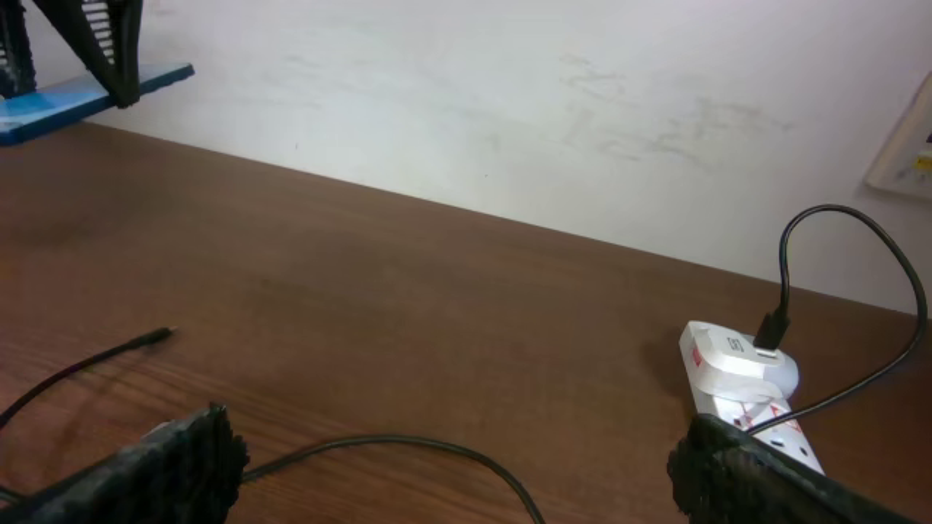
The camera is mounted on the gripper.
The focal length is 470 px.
(1) What left-right shift would put the TCP in line with the white adapter @ (743, 376) in m?
Solution: 0.197 m to the right
(2) How far forward along the gripper's pointing direction does the white adapter @ (743, 376) sit relative to the gripper's fingertips in m?
Solution: 0.196 m
